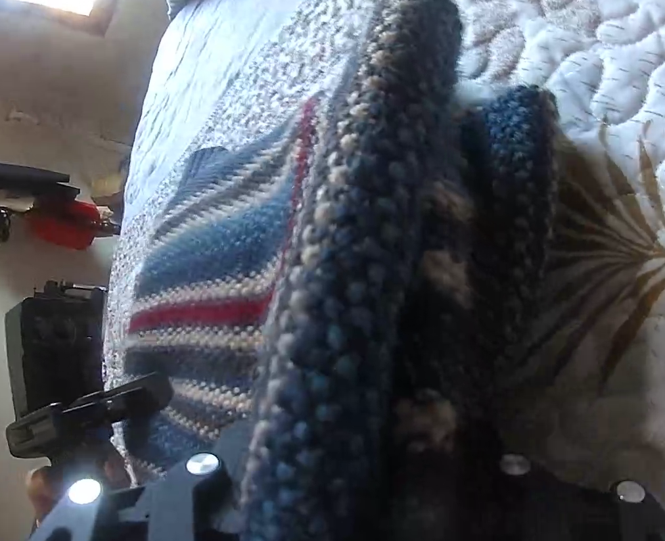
Check if the surface at (178, 6) is closer to camera than the surface at (486, 288). Reply YES or NO. Answer: NO
The surface at (629, 231) — depth, in cm? Answer: 9.5
does the surface at (173, 58) sit closer to the lens than the surface at (484, 167) does
Reply YES or NO. Answer: NO
